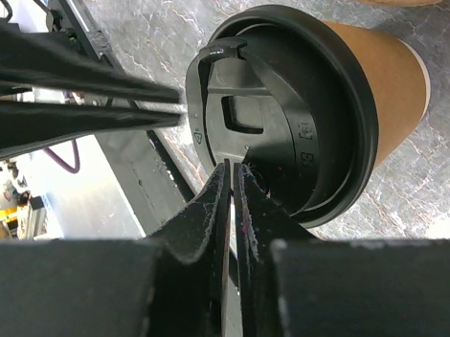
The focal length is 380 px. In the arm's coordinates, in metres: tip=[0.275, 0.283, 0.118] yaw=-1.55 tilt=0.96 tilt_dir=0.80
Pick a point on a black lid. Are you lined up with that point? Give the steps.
Black lid: pixel (281, 98)
Going straight down, the gripper lands at: (232, 172)
Offset right in the image ~ 0.029 m
Offset up in the image ~ 0.034 m
Image right, in the arm's axes = (cos(yaw), sin(yaw)) = (cos(-1.55), sin(-1.55)) = (0.021, -1.000)
Image up, in the arm's axes = (-sin(yaw), cos(yaw)) = (1.000, 0.021)
Move = offset right * image right + offset up * image up = 0.029 * (0.021, -1.000) + 0.034 * (1.000, 0.021) = (0.035, -0.028) m
Goal = tip + move = (0.275, 0.283) + (0.035, -0.028) = (0.310, 0.255) m
Length of the move = sqrt(0.035**2 + (-0.028)**2) = 0.045 m
Lined up (within 0.02 m)? 0.045 >= 0.02, so no
